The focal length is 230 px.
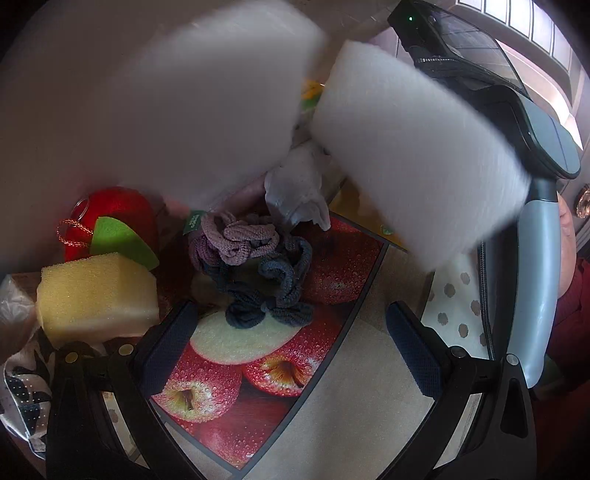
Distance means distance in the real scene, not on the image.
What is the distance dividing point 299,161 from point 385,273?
0.260ft

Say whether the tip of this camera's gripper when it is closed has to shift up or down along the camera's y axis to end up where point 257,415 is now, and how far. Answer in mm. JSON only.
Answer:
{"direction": "down", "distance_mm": 47}

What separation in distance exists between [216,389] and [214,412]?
13 mm

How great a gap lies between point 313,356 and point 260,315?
0.033 metres

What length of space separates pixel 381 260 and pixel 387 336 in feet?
0.148

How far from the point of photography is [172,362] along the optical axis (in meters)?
0.077

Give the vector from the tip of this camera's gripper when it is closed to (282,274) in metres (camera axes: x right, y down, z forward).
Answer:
(-0.004, -0.019, -0.023)

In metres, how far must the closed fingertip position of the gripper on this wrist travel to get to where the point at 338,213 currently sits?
0.063

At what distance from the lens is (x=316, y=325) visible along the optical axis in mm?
108

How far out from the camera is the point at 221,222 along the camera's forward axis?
10.2cm

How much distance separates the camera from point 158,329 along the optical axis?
0.079 metres

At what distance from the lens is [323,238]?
0.137 meters

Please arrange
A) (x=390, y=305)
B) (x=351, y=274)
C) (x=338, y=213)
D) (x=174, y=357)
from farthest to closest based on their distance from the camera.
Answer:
(x=338, y=213) > (x=351, y=274) > (x=390, y=305) > (x=174, y=357)

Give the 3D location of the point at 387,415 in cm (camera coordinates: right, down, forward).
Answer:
(4.6, 8.4, 7.9)

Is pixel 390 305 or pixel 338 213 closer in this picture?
pixel 390 305

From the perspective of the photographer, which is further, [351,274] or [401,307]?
[351,274]

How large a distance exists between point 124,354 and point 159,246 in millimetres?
88

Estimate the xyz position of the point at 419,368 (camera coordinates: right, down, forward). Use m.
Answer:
(0.049, 0.048, 0.067)

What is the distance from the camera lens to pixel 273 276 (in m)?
0.112

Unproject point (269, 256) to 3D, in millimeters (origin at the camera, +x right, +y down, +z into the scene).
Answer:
(-11, 7, 110)

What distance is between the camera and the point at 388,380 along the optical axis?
89 millimetres

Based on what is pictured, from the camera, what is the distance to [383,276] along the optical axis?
12.2 cm

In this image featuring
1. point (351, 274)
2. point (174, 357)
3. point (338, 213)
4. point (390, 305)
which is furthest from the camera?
point (338, 213)

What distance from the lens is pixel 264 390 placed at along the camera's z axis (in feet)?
0.297

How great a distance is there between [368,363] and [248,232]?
3.37 inches

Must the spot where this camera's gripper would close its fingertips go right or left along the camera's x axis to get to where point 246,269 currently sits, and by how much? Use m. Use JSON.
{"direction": "left", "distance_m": 0.025}

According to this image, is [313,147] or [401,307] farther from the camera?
[313,147]
